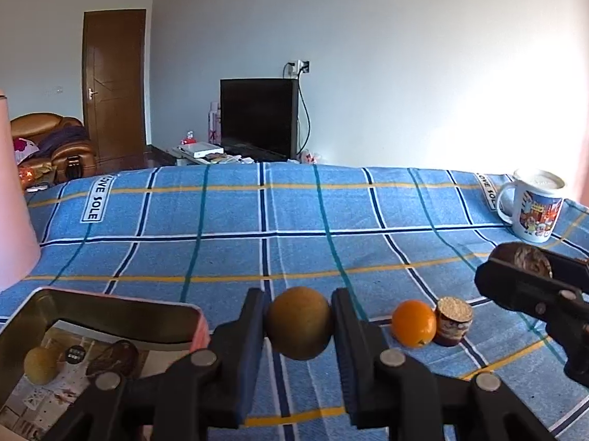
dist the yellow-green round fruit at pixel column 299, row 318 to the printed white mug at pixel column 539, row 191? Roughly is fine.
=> Around 17 in.
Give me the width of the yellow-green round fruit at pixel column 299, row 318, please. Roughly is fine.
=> Around 1 in across.
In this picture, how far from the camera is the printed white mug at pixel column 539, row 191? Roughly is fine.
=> 14 in, roughly.
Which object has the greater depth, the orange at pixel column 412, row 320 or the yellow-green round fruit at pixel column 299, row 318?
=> The orange sits farther back.
